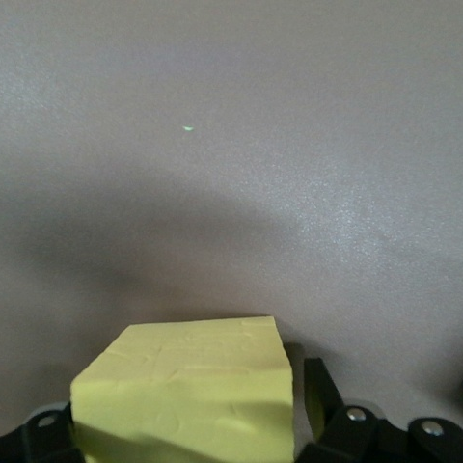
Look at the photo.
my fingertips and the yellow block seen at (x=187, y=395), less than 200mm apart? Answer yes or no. yes
